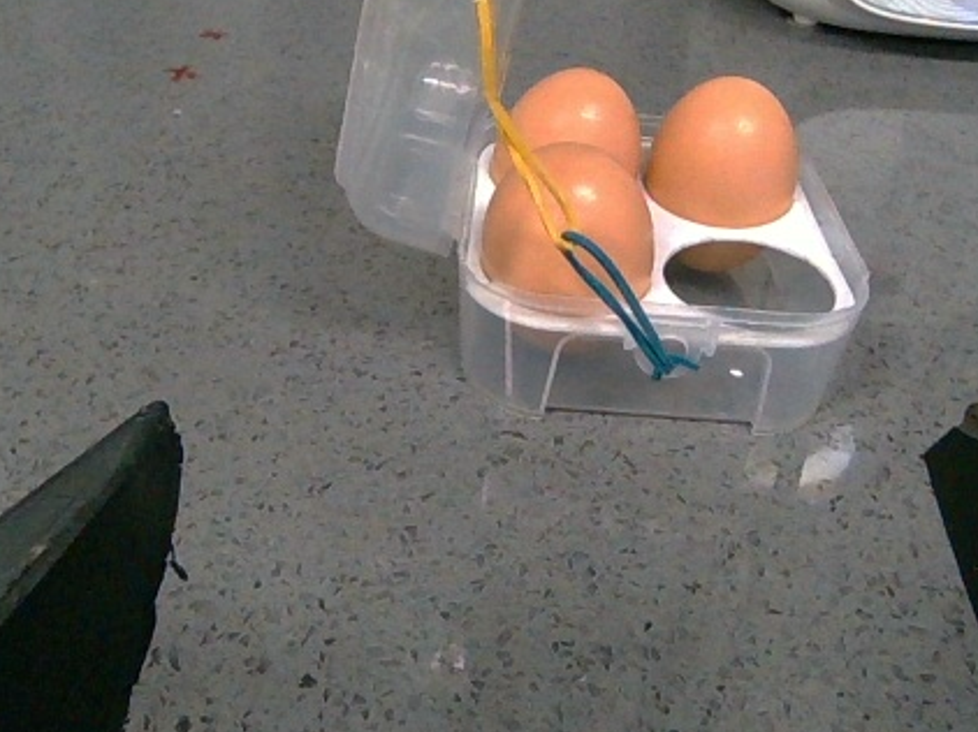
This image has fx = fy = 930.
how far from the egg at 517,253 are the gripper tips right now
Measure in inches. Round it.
The gap is 5 in.
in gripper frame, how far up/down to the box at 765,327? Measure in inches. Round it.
Move the gripper 2 in down.
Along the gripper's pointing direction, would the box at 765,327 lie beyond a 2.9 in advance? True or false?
True.
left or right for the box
Right, that's it.
